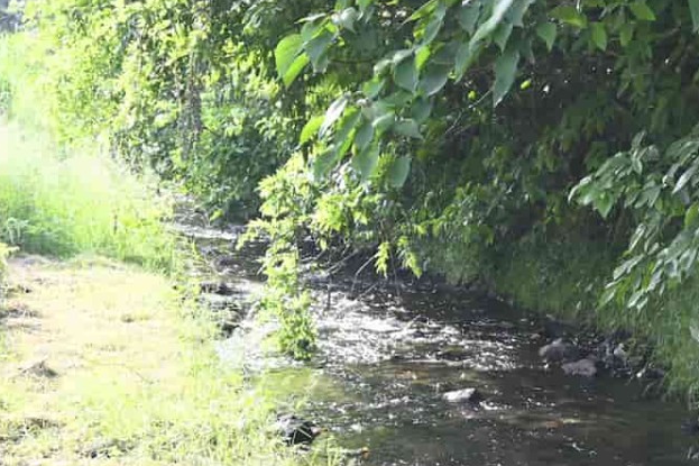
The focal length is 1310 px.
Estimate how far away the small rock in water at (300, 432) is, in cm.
846.9
